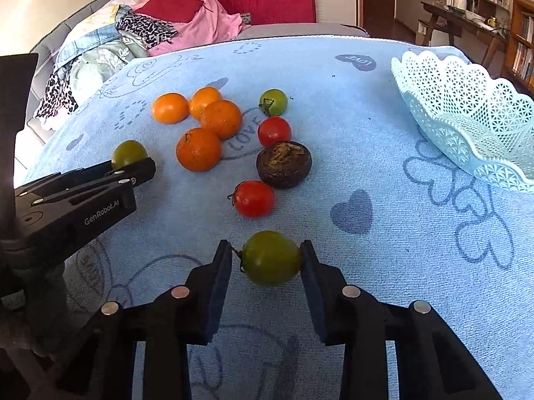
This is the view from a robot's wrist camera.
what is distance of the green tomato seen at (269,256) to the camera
In camera coordinates, the green tomato seen at (269,256) has a depth of 106 mm.
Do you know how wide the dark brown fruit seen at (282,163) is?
Edge to edge, the dark brown fruit seen at (282,163) spans 40 mm.
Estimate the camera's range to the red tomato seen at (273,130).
The image puts the red tomato seen at (273,130) at a depth of 192 mm.
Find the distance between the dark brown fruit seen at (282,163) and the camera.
The camera depth at the dark brown fruit seen at (282,163) is 167 mm.
